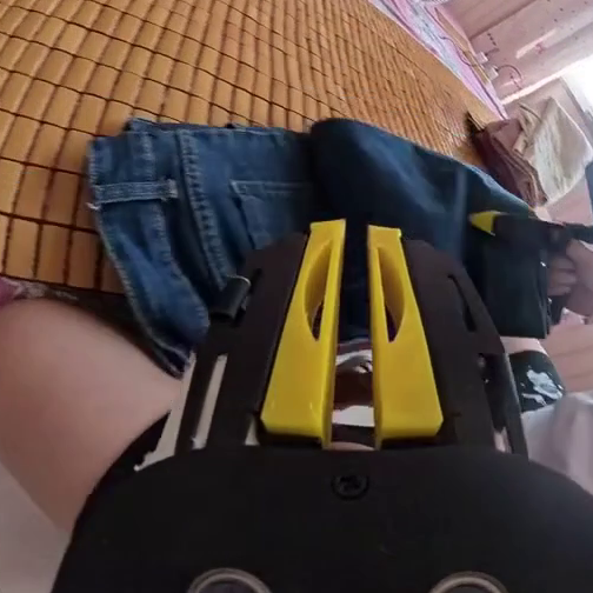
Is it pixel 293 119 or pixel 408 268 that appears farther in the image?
pixel 293 119

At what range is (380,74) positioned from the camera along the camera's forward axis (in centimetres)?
55.3

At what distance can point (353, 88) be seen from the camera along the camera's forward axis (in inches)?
18.84

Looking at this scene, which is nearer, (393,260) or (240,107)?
(393,260)

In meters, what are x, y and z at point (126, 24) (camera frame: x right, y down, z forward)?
(-0.197, -0.264, 0.248)

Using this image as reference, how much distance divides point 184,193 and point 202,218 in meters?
0.022

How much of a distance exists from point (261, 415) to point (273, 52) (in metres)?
0.469

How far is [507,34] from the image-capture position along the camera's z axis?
1467mm

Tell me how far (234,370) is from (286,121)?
35.6 cm

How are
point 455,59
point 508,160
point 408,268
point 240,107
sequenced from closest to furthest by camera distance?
1. point 408,268
2. point 240,107
3. point 508,160
4. point 455,59

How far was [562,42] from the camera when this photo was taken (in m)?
1.124

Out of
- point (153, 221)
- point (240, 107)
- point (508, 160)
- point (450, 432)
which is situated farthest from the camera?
point (508, 160)

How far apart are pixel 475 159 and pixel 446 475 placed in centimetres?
89.5

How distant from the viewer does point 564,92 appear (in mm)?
1300

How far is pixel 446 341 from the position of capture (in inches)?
3.00

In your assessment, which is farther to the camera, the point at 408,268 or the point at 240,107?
the point at 240,107

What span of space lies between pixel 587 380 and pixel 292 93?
1.962 meters

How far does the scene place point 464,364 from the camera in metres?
0.071

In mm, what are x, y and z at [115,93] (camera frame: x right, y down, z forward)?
(-171, -166, 239)

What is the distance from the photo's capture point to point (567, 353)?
4.654 ft

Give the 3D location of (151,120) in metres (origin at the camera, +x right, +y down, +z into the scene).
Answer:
(-0.136, -0.146, 0.256)

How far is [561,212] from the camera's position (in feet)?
4.666

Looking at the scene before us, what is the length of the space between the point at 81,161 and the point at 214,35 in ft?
0.784
